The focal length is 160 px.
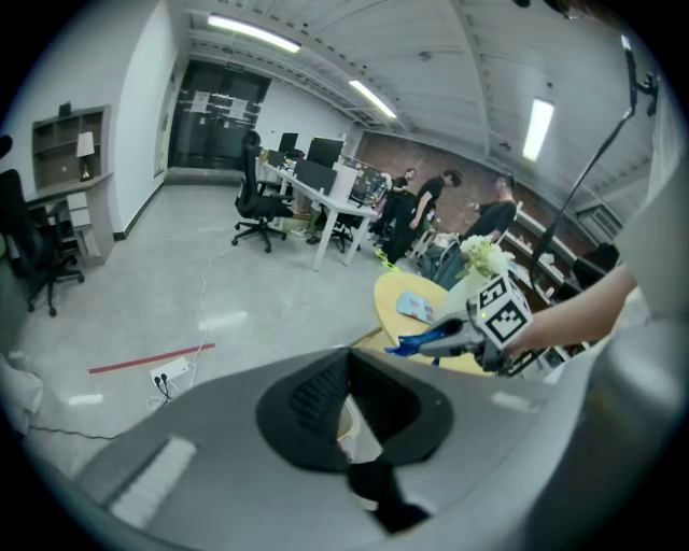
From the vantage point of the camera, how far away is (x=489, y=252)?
382 mm

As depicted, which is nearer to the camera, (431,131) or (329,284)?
(329,284)

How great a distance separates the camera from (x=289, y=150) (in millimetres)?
1958

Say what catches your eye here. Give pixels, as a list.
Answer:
- bin (346,419)

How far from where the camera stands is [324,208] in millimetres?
1966

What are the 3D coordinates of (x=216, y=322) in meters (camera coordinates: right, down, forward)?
(-0.819, 0.345, 0.864)

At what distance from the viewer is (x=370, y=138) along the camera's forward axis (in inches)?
155.49

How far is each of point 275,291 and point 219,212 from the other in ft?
5.353

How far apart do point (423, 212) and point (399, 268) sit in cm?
98.6

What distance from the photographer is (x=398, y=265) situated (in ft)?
8.921

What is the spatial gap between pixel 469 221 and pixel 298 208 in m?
3.234

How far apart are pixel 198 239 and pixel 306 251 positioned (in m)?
1.213

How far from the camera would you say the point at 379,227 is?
3063 mm

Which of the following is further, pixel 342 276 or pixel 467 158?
pixel 467 158

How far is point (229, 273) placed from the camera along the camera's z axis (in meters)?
1.206

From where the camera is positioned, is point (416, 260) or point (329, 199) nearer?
point (329, 199)

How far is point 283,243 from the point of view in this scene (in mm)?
1899

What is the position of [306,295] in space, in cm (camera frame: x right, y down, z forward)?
(-33.0, 23.1, 138.4)
